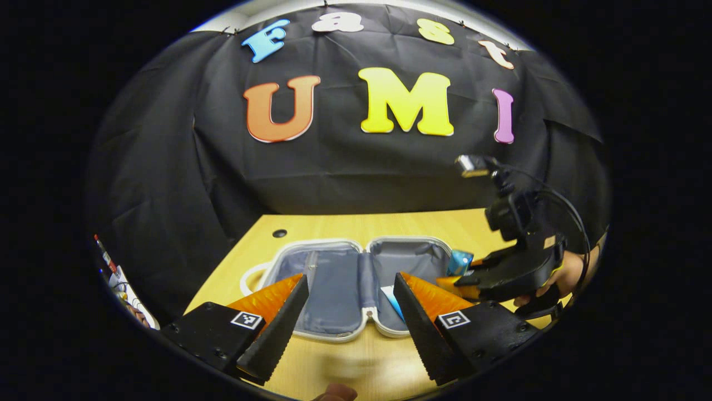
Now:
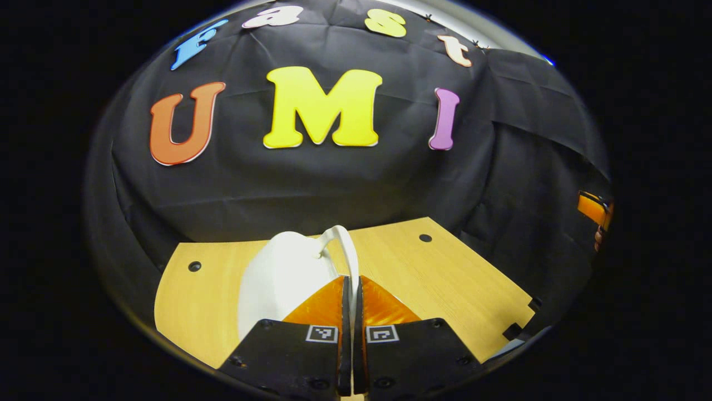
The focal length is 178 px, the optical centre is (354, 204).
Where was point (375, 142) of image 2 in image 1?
[451, 133]
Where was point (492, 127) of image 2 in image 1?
[544, 125]
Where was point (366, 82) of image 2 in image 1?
[438, 83]
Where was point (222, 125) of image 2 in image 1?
[322, 110]
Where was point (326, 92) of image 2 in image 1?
[408, 90]
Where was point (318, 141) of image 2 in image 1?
[406, 129]
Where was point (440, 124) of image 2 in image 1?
[501, 120]
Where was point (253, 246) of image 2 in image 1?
[341, 219]
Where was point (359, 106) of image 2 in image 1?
[436, 102]
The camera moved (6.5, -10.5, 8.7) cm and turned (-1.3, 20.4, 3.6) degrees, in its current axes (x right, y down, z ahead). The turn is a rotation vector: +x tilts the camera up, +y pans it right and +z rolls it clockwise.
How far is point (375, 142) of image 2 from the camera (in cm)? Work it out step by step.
Same point in image 1: (451, 133)
Lens distortion: too large to triangulate
Estimated depth ≈ 53.1 cm
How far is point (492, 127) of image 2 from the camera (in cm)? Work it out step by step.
Same point in image 1: (544, 125)
Lens distortion: too large to triangulate
Estimated depth ≈ 63.8 cm
